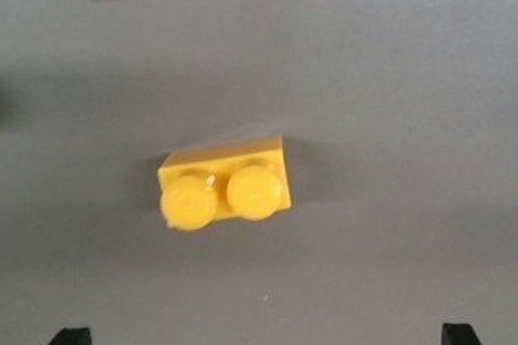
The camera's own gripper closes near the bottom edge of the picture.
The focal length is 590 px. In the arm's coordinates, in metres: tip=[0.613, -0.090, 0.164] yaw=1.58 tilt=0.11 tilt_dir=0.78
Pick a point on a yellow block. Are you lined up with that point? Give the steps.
Yellow block: at (236, 180)
Spot straight below the gripper: (266, 203)
Offset right in the picture ≈ -0.014 m
Offset up in the picture ≈ 0.011 m
Picture right, in the arm's axes = (cos(yaw), sin(yaw)) = (cos(1.58), sin(1.58)) = (-0.009, 1.000)
Picture up, in the arm's axes = (-sin(yaw), cos(yaw)) = (-1.000, -0.009)
Move = offset right × picture right + offset up × picture up = -0.014 × (-0.009, 1.000) + 0.011 × (-1.000, -0.009) = (-0.011, -0.014) m
New position = tip + move = (0.613, -0.090) + (-0.011, -0.014) = (0.602, -0.104) m
Distance to move = √((-0.011)² + (-0.014)²) = 0.018 m
Lined up (within 0.02 m)? 0.018 < 0.02, so yes
